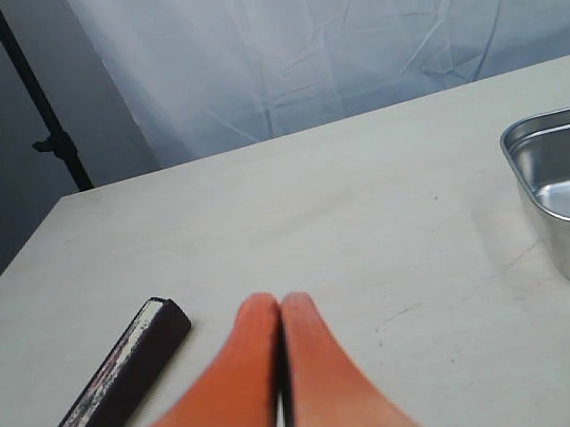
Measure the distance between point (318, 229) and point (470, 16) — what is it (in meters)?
0.391

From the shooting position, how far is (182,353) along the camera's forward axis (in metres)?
0.409

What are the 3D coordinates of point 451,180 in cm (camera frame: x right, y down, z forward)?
(15.6, -3.1, 49.2)

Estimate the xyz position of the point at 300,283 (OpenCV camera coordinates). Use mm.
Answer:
(13, 58, 435)

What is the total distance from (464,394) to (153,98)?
608 millimetres

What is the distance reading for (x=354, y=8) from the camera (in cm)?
67.6

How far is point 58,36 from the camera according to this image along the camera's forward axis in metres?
0.720

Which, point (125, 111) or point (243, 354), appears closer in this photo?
point (243, 354)

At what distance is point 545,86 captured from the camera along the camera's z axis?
0.587m

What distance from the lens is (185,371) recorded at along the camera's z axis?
1.287 feet

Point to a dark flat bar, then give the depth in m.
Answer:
[116,383], 0.368 m

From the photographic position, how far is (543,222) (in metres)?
0.334

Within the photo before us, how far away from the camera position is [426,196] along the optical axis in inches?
19.02

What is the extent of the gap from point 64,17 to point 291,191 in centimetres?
41.7

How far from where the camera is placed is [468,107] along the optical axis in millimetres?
604

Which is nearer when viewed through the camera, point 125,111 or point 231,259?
point 231,259

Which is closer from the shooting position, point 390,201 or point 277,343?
point 277,343

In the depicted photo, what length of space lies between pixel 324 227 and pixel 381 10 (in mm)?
346
